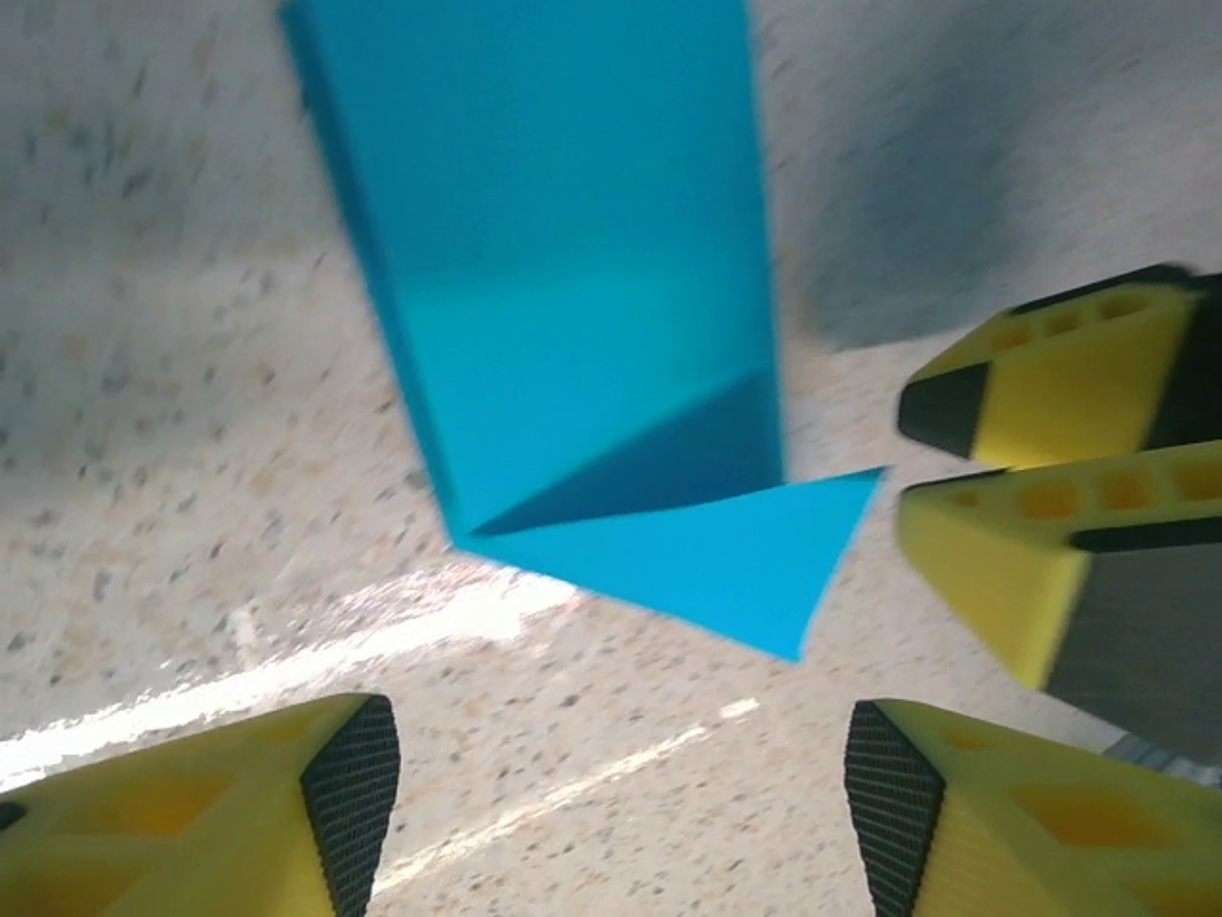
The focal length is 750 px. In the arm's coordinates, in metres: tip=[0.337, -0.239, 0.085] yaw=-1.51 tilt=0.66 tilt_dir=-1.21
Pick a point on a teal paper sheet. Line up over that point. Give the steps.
Teal paper sheet: pixel (545, 161)
Spot straight below the gripper: (407, 542)
Offset right in the image ≈ 0.033 m
Offset up in the image ≈ 0.074 m
Image right, in the arm's axes = (cos(yaw), sin(yaw)) = (cos(-1.51), sin(-1.51)) = (0.061, -0.998)
Image up, in the arm's axes = (-sin(yaw), cos(yaw)) = (0.998, 0.061)
Move = offset right · image right + offset up · image up = 0.033 · (0.061, -0.998) + 0.074 · (0.998, 0.061) = (0.076, -0.028) m
Target = tip + move = (0.337, -0.239) + (0.076, -0.028) = (0.413, -0.267) m
Distance to move = √(0.076² + (-0.028)²) = 0.081 m
Lined up to begin with (within 0.02 m)? 0.081 ≥ 0.02, so no
